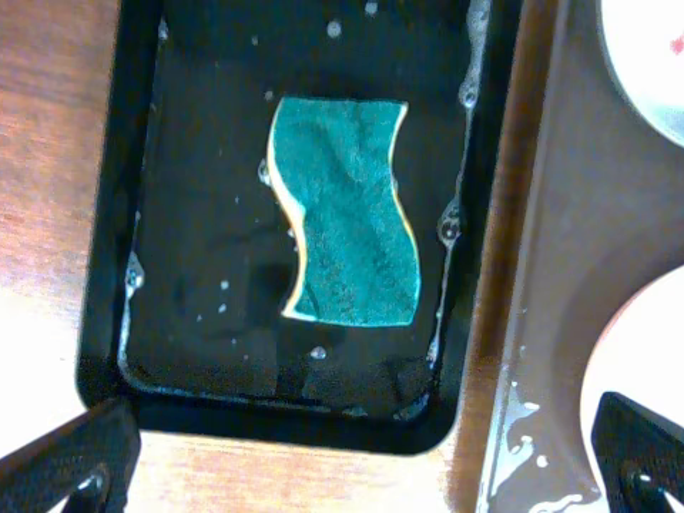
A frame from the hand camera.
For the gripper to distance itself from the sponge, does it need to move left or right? right
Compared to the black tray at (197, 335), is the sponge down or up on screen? up
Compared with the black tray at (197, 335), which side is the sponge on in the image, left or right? right
